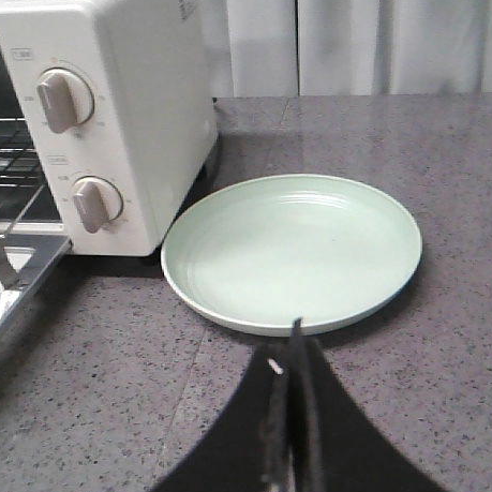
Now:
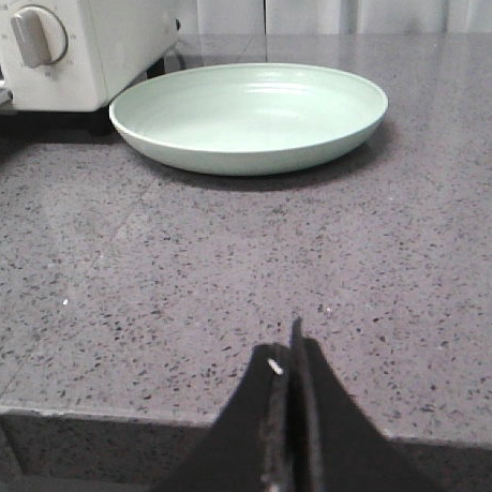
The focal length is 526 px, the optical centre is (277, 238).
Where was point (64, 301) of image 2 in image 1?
out of view
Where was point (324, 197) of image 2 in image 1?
[362, 362]
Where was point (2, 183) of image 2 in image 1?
[68, 338]
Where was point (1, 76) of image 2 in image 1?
[60, 220]
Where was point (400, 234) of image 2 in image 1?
[435, 420]
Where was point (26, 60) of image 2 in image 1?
[86, 227]
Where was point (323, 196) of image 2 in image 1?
[361, 360]
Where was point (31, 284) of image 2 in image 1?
[107, 485]
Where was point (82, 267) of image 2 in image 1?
[148, 462]
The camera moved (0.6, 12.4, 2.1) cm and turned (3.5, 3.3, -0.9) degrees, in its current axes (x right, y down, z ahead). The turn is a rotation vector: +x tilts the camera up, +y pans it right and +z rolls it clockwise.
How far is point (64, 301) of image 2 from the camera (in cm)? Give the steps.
Same point in image 1: out of view, so can't triangulate
Estimated depth ≈ 23.3 cm
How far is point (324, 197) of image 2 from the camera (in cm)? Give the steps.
Same point in image 1: (362, 362)
Lens distortion: small
Without the rotation = (362, 362) rotated by (-3.5, -3.3, 0.9) degrees = (330, 396)
Shift in y = 396 - 197 = 199 px
Pixels from centre = 396 - 238 = 158 px
Depth = (focal length · move down - pixels from centre · move ahead) / shift = (526 · 12.4 - 158 · 2.1) / 199 = (6522.4 - 331.8) / 199 = 6190.6 / 199 = 31.1 cm
